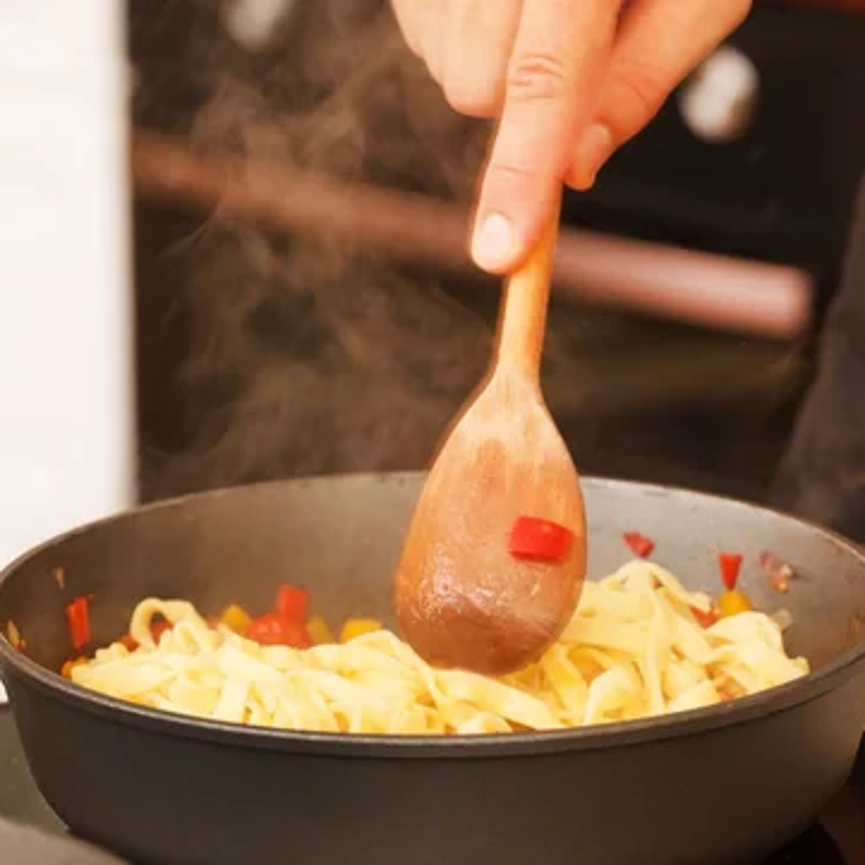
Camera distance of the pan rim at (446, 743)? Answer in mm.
814 mm.
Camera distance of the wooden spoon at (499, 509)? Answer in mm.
976 mm.
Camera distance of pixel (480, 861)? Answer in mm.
836 mm.
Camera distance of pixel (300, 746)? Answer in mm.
815 mm.
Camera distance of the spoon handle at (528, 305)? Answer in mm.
966 mm.
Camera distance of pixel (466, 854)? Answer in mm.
834 mm.
